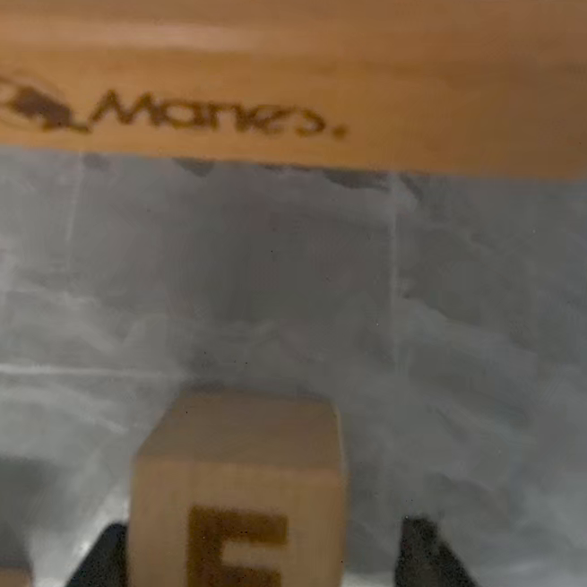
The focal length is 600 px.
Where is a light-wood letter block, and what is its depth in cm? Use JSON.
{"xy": [237, 530], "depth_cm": 8.2}
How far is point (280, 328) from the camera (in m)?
0.111
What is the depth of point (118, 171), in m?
0.113
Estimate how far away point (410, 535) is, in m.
0.093
